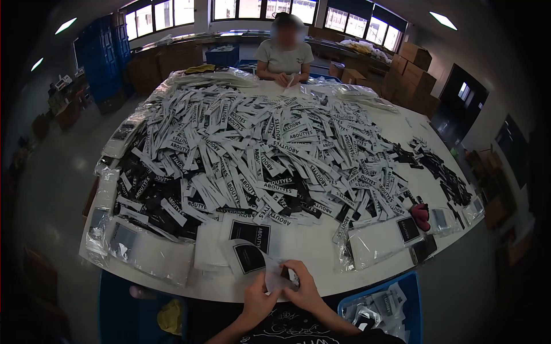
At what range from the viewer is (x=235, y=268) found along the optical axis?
0.374 m

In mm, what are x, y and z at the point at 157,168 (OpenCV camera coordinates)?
(-379, -8, 489)

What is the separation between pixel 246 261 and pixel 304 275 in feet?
0.461

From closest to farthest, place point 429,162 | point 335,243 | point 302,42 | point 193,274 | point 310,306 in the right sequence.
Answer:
point 310,306 → point 193,274 → point 335,243 → point 429,162 → point 302,42

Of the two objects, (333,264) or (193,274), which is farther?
(333,264)

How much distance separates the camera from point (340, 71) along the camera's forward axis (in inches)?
109.29

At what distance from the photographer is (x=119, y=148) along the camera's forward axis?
510mm

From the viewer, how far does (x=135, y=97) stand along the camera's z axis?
1.978 metres

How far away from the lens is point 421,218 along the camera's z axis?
43.6 cm

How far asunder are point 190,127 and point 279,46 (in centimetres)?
91.6

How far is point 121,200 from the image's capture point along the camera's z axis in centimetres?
40.9

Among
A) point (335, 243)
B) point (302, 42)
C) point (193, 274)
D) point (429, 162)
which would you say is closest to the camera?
point (193, 274)

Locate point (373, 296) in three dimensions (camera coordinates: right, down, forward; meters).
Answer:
(0.410, 0.506, 0.489)

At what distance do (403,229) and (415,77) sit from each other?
3.255 metres

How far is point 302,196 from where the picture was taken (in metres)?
0.518

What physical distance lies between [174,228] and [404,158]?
101.5cm

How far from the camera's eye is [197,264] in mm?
371

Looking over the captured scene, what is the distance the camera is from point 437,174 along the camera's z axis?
2.288 feet

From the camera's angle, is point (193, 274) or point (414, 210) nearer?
point (193, 274)

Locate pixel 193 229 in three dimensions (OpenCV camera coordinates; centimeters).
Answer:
(-21.2, 15.6, 42.3)

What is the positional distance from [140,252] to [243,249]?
283mm

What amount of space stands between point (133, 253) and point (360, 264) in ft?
2.014
